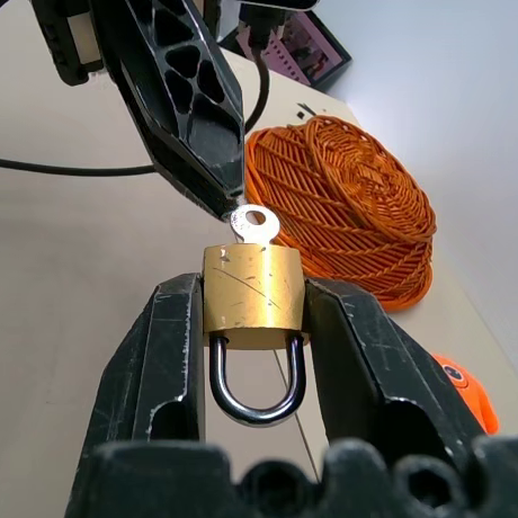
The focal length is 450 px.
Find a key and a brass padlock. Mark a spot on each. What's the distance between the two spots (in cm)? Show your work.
Key: pixel (255, 223), depth ≈ 11.6 cm
Brass padlock: pixel (255, 295), depth ≈ 9.7 cm
Offset in the image plane ≈ 1.8 cm
Depth offset = 11.6 − 9.7 = 1.9 cm
Straight-line distance = √(offset in the image plane² + depth offset²) = √(1.8² + 1.9²) = 2.6 cm
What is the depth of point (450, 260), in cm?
66.3
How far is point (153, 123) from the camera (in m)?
0.116
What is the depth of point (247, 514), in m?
0.049
